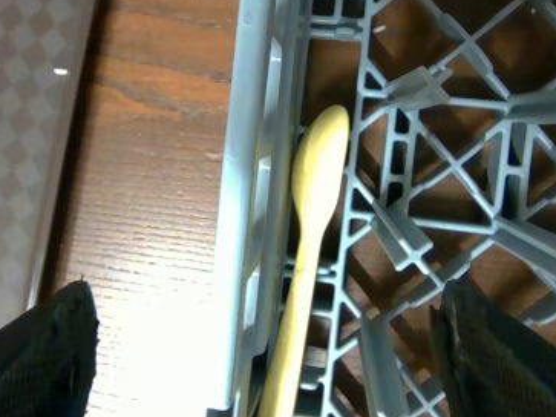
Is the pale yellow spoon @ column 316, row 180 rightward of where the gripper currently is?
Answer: yes
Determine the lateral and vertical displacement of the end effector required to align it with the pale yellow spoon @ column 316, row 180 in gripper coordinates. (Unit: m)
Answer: The gripper should go 0.024 m right and 0.031 m down.
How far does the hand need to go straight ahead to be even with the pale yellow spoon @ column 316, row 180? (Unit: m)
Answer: Close to 0.113 m.
